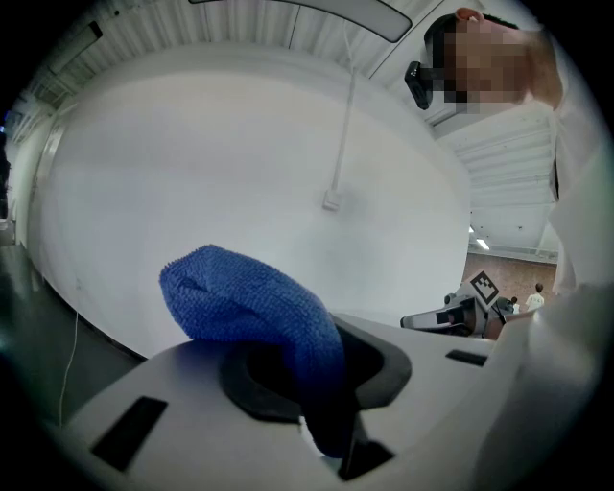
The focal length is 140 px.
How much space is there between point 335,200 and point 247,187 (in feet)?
1.40

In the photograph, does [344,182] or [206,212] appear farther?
[344,182]

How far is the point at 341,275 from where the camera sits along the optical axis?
0.77 meters

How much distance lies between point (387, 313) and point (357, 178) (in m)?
0.89

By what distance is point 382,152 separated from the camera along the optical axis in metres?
0.80

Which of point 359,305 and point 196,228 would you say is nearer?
point 196,228

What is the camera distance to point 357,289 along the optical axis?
0.81 metres

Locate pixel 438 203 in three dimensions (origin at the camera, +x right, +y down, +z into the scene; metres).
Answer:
(1.156, -0.346, 0.985)

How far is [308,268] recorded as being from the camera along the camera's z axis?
0.72 meters

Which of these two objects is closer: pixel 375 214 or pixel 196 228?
pixel 196 228

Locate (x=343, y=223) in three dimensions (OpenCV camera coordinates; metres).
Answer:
(0.197, -0.103, 0.755)

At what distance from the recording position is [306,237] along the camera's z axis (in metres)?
0.71

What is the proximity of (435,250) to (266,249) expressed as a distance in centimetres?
133.2

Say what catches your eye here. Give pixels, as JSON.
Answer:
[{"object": "cloth", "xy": [251, 305]}]

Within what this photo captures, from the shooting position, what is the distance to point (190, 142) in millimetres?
521

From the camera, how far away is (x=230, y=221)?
611mm

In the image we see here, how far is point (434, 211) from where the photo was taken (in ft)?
3.18

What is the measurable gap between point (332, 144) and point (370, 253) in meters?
0.67
